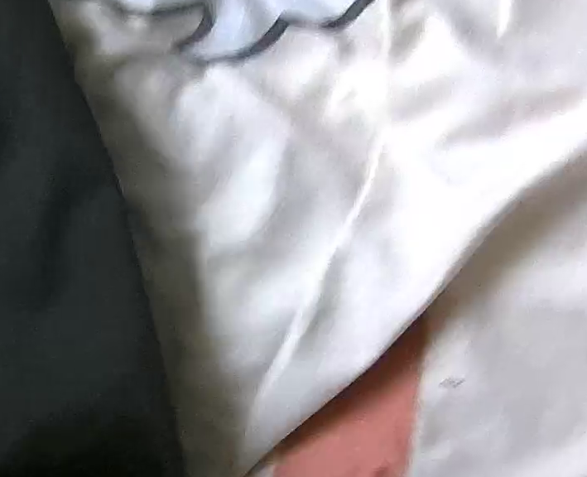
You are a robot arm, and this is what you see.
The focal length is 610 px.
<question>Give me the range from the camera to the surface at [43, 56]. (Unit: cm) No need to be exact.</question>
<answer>15</answer>
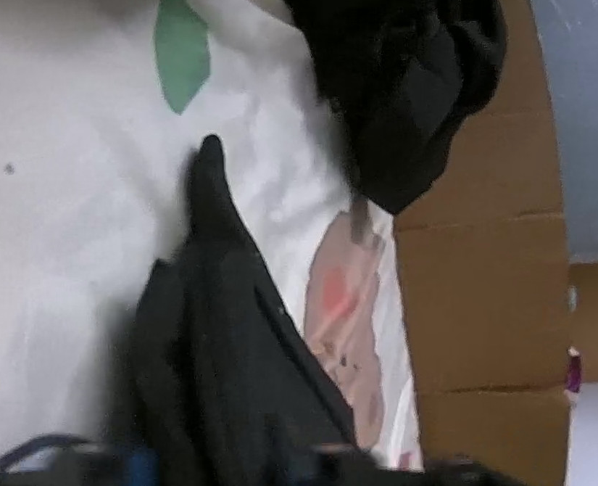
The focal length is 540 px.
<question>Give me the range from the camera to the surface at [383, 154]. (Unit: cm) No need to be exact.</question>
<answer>34</answer>
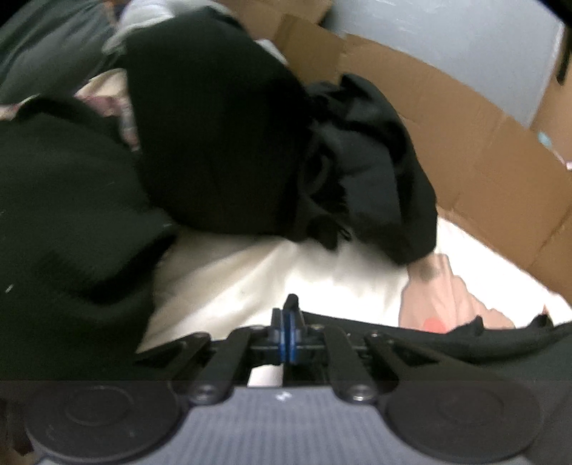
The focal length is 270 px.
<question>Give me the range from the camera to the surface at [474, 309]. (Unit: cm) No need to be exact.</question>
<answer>21</answer>
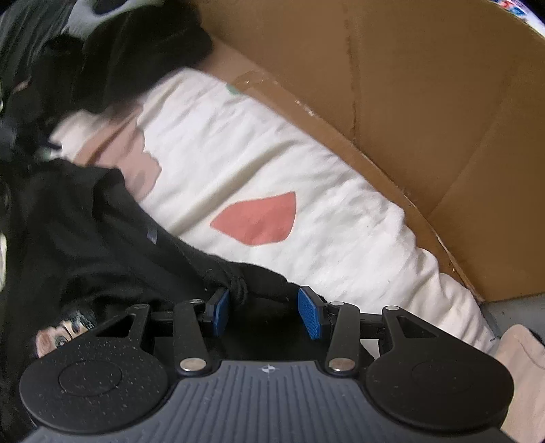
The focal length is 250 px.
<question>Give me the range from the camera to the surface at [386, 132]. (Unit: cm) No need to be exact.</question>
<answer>20</answer>
